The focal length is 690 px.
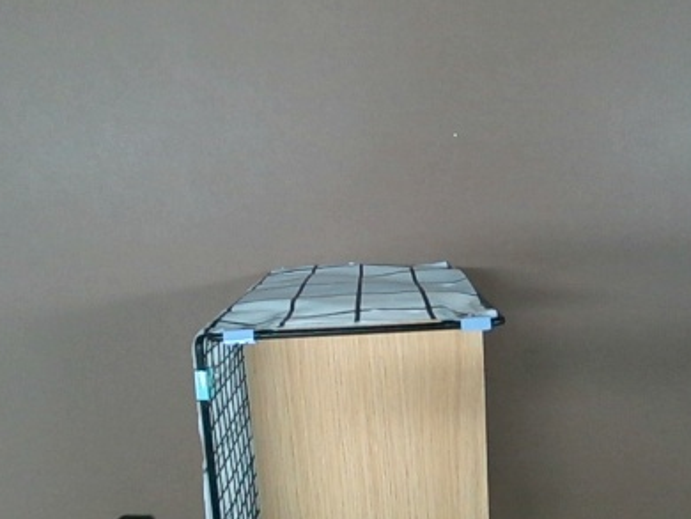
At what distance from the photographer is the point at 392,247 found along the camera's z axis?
0.576m

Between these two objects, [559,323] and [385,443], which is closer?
[385,443]

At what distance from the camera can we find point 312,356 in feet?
1.305

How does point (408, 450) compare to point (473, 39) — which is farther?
point (473, 39)

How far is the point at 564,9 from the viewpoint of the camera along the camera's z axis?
1.788 ft

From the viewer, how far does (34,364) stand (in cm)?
59.4

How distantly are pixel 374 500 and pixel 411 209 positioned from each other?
9.78 inches

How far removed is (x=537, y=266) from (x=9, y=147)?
441mm

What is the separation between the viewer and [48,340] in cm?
59.2

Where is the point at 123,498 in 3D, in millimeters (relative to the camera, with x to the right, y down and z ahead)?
(-193, 209, 602)

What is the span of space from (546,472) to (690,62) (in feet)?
1.189

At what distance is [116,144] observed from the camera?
0.575 m

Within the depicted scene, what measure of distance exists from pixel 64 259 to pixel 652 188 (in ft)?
1.604

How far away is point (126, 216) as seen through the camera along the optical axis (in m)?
0.580

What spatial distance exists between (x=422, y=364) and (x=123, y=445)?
1.072ft

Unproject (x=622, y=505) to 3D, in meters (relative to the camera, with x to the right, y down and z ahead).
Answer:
(0.246, 0.219, 0.579)

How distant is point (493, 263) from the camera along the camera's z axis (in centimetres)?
56.8

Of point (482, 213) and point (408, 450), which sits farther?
point (482, 213)

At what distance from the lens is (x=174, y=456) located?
23.37 inches

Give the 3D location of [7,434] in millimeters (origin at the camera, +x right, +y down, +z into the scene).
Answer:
(-287, 151, 601)

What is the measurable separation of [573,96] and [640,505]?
36.0 cm
